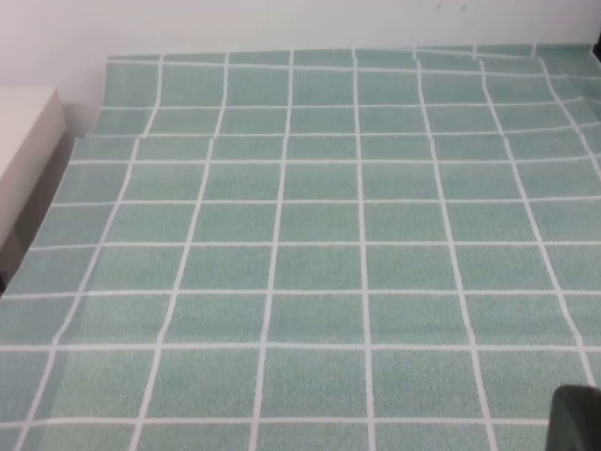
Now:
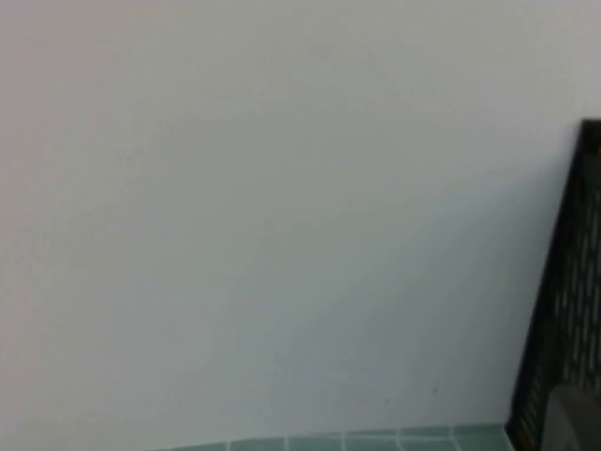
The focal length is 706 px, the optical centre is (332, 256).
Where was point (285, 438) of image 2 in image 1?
[352, 50]
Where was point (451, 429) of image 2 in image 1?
[534, 47]
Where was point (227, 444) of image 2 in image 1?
[291, 51]
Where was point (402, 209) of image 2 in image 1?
out of view
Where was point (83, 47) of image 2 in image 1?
out of view
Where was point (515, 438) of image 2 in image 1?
out of view
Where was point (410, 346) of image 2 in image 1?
out of view
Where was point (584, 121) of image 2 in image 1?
out of view
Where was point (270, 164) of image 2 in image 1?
out of view
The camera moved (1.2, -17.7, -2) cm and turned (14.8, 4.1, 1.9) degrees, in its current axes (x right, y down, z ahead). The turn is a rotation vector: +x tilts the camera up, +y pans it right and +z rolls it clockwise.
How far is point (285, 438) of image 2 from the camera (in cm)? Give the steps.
Same point in image 1: (352, 50)
Lens distortion: small
With the camera's turn undone = (352, 50) rotated by (-14.8, -4.1, -1.9) degrees = (298, 238)
Parallax in y = 238 - 438 = -200 px
Pixels from centre = 238 - 256 = -18 px
Depth = (focal length * move down - pixels from centre * move ahead) / parallax = (706 * (-17.7) - (-18) * (-2)) / (-200) = (-12496.2 - 36) / (-200) = -12532.2 / (-200) = 62.7 cm
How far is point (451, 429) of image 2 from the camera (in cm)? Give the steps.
Same point in image 1: (534, 47)
Lens distortion: small
With the camera's turn undone = (534, 47) rotated by (-14.8, -4.1, -1.9) degrees = (469, 232)
Parallax in y = 232 - 429 = -197 px
Pixels from centre = 232 - 256 = -24 px
Depth = (focal length * move down - pixels from centre * move ahead) / parallax = (706 * (-17.7) - (-24) * (-2)) / (-197) = (-12496.2 - 48) / (-197) = -12544.2 / (-197) = 63.7 cm
